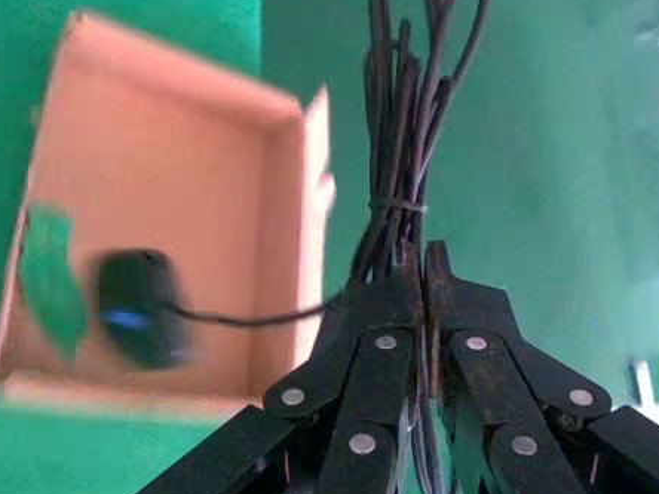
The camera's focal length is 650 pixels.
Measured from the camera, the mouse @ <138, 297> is 40 cm away.
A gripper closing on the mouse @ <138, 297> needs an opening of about 5 cm.
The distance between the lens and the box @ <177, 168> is 45 cm.
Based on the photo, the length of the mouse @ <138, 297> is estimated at 7 cm.
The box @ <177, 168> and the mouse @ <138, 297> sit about 10 cm from each other.
